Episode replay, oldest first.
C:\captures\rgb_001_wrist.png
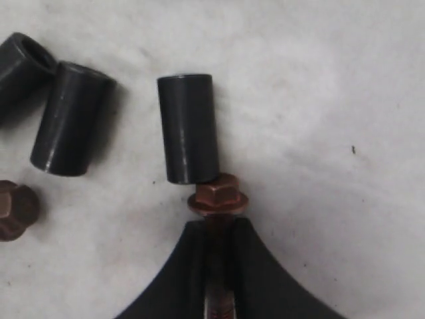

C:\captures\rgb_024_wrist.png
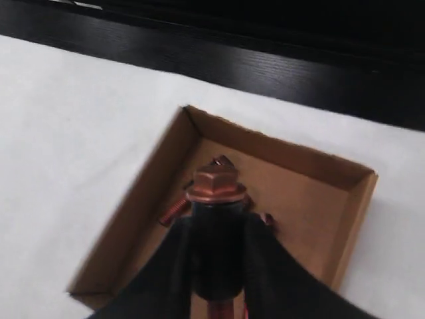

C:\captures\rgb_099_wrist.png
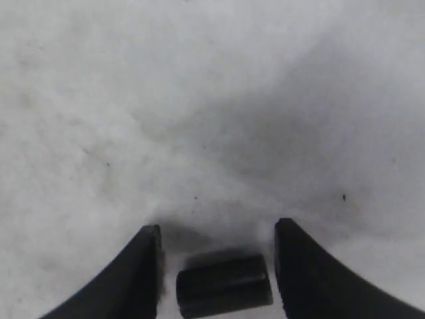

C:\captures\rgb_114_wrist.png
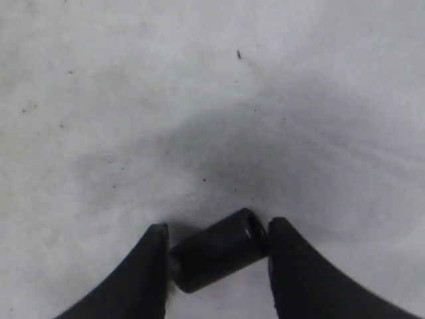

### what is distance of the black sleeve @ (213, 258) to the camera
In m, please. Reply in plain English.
Its depth is about 0.114 m.

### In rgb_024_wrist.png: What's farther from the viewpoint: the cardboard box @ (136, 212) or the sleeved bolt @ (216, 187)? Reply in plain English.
The cardboard box is farther.

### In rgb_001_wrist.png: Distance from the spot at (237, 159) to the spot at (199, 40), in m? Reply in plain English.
Around 0.038 m.

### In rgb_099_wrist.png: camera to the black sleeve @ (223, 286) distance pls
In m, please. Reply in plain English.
Roughly 0.123 m.

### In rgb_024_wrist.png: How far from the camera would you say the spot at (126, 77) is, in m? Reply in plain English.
Roughly 0.325 m from the viewpoint.

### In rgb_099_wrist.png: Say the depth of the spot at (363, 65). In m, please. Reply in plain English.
It's 0.090 m away.

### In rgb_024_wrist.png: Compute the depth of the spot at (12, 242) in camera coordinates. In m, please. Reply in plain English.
It's about 0.286 m away.

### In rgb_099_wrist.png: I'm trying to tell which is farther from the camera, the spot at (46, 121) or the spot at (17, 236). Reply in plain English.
Farther: the spot at (17, 236)

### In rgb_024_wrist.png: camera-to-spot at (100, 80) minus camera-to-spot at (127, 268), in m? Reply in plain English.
0.086 m farther.

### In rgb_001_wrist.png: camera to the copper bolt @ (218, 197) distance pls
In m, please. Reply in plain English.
Around 0.098 m.

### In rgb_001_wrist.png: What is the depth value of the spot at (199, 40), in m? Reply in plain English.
Close to 0.097 m.

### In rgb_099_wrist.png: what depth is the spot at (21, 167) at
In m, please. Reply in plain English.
Roughly 0.104 m.

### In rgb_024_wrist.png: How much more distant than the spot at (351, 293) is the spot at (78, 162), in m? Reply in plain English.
Looks like 0.089 m.

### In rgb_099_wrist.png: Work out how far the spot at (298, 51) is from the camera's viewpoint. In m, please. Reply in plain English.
That's 0.087 m.

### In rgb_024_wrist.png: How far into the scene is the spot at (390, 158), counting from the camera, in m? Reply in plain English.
Roughly 0.249 m from the viewpoint.

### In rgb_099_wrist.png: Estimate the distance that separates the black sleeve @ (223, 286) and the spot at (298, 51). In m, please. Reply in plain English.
Around 0.088 m, point to point.

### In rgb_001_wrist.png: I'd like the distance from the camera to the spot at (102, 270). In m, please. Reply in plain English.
The camera is 0.112 m from the spot at (102, 270).

